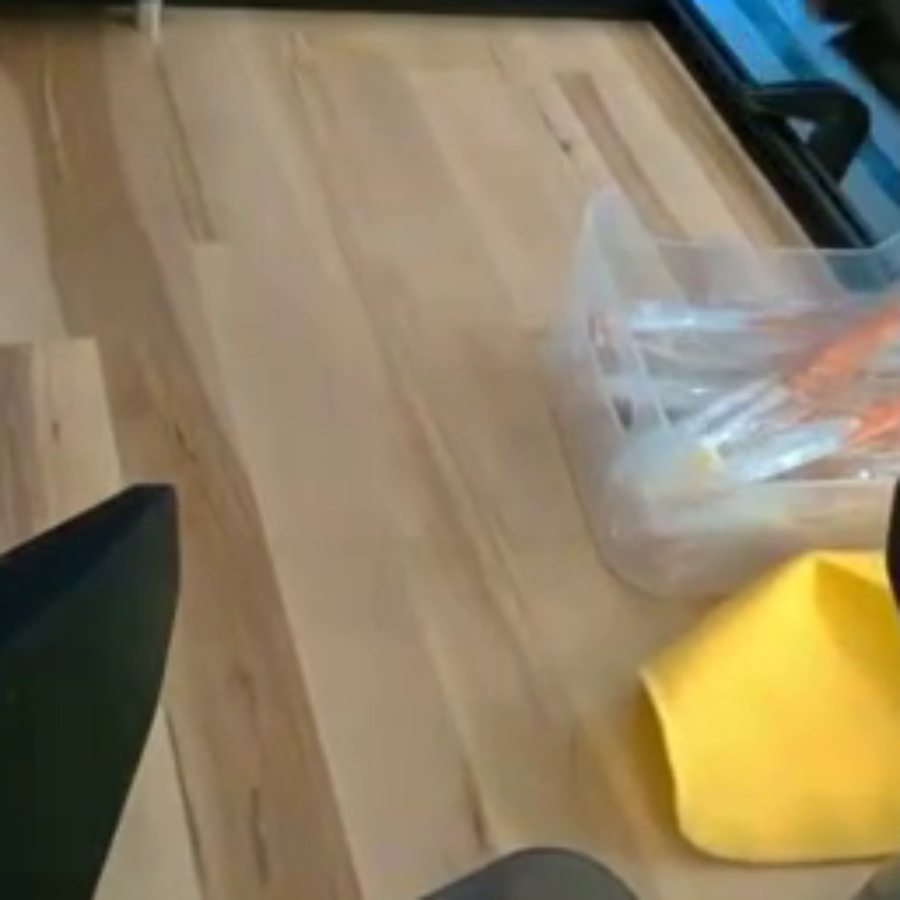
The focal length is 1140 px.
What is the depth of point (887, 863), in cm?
33.1
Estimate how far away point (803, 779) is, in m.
0.366
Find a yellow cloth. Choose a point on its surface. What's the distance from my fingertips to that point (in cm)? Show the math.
Where the fingertips would meet: at (558, 519), depth: about 10.9 cm
Yellow cloth: at (814, 758), depth: about 37.2 cm
Ahead = object depth - fingertip depth = 37.2 - 10.9 = 26.3 cm
Right of the fingertips: about 11.0 cm
Down from the fingertips: about 12.4 cm
Distance = sqrt(ahead^2 + right^2 + down^2) = sqrt(26.3^2 + 11.0^2 + 12.4^2) = 31.1 cm
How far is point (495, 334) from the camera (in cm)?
48.3
